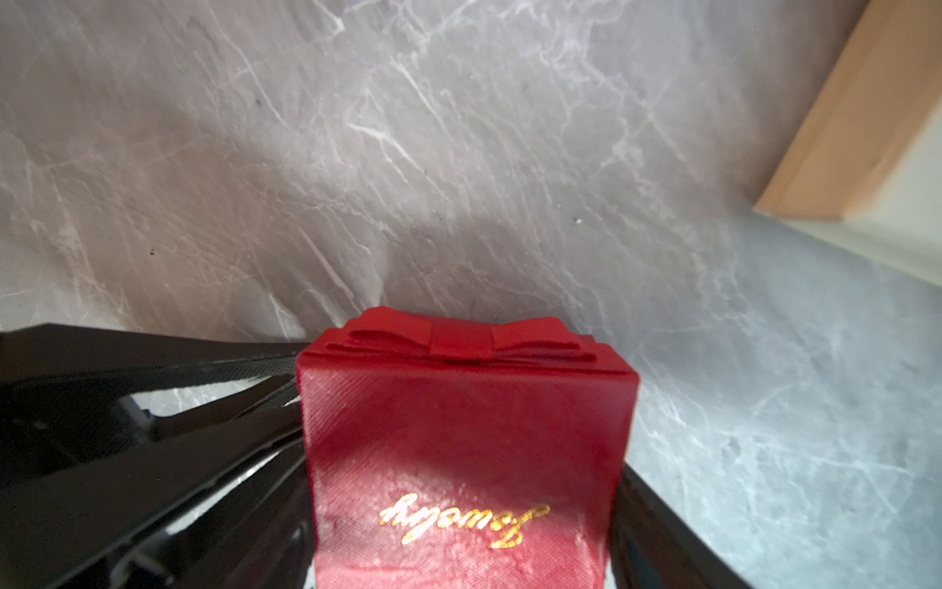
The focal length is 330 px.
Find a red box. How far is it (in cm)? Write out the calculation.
Location: (469, 424)
Endpoints: (306, 448), (626, 448)
Span in pixels = 626 − 306 = 320 px
True span ≈ 8.0 cm
Depth = focal length × true span / span in pixels = 330 × 8.0 / 320 = 8.2 cm
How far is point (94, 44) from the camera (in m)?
0.12
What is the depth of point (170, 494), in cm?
7.2
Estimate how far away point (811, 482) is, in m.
0.12
